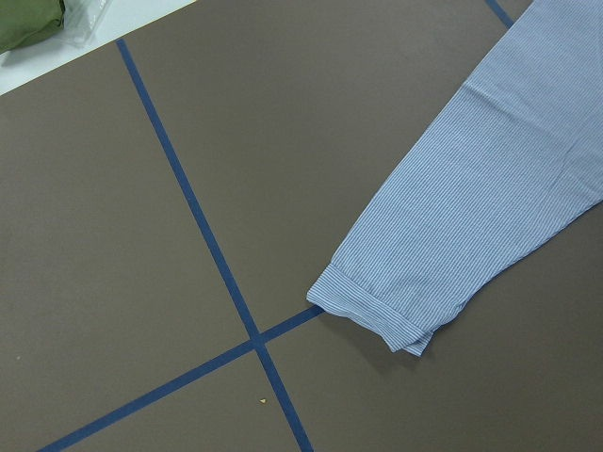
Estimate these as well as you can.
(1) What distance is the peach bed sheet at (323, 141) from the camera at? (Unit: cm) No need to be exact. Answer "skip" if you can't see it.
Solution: skip
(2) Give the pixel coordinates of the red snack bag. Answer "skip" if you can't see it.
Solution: skip
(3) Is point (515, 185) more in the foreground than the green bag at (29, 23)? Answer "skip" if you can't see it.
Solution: yes
